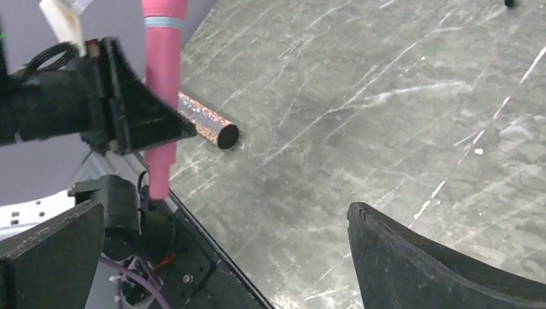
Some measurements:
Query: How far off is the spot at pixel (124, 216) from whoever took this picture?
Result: 46.1 cm
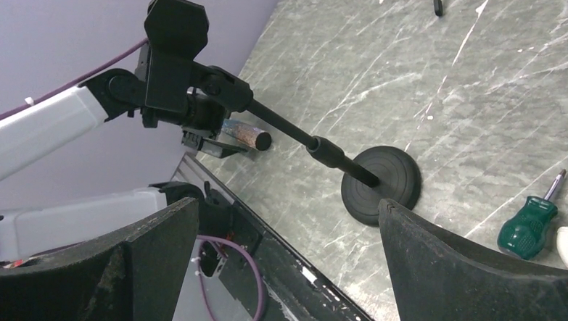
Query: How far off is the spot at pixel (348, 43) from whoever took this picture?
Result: 55.6 cm
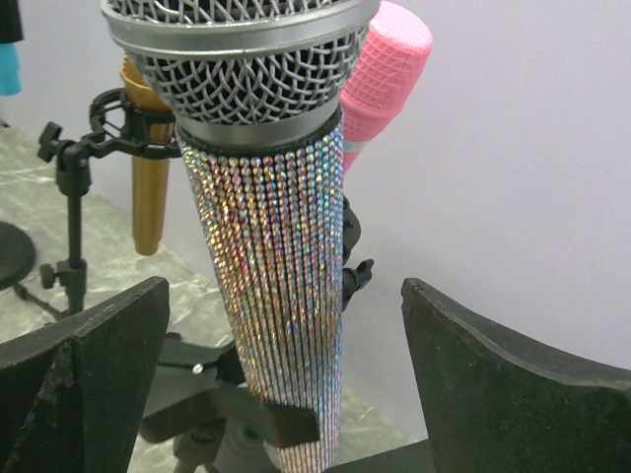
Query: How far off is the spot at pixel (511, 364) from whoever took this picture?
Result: 7.6 cm
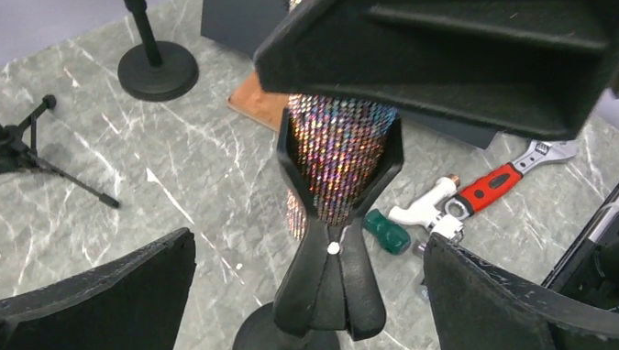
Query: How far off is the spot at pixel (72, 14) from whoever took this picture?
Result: 59.7 cm
